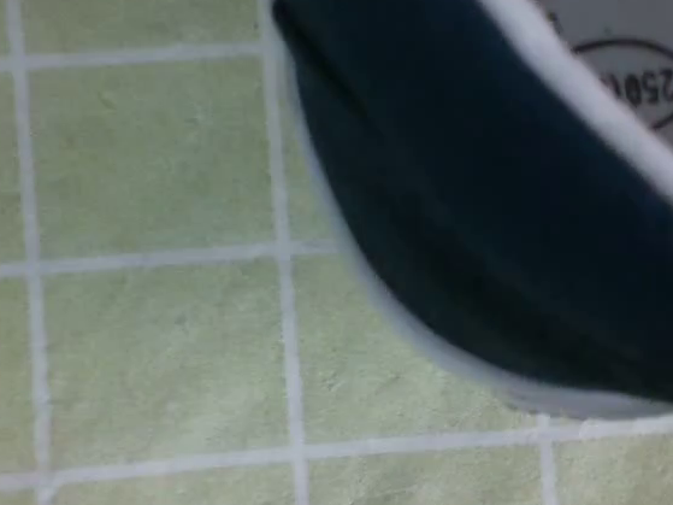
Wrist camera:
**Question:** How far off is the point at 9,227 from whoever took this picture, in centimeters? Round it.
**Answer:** 22 cm

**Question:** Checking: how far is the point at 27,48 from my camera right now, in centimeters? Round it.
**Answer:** 21 cm

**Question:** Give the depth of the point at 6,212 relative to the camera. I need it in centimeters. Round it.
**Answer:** 22 cm

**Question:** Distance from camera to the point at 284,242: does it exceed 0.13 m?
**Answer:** Yes

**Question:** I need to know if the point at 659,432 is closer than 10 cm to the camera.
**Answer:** No

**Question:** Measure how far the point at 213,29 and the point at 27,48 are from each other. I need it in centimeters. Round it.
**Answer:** 4 cm

